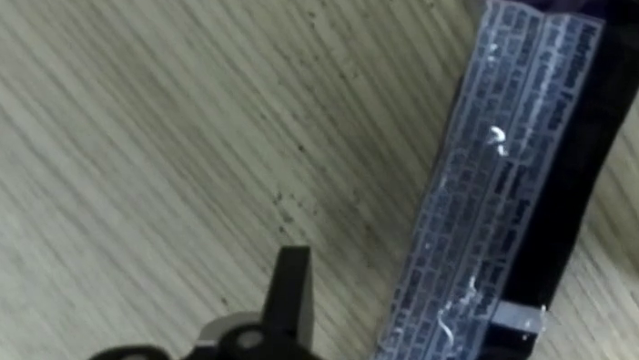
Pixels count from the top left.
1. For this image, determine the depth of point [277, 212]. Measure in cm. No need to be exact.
17 cm
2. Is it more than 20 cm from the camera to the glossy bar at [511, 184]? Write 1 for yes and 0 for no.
0
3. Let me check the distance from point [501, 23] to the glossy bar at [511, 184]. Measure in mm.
36 mm
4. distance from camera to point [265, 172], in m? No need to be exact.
0.17 m
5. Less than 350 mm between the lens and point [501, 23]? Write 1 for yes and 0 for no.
1
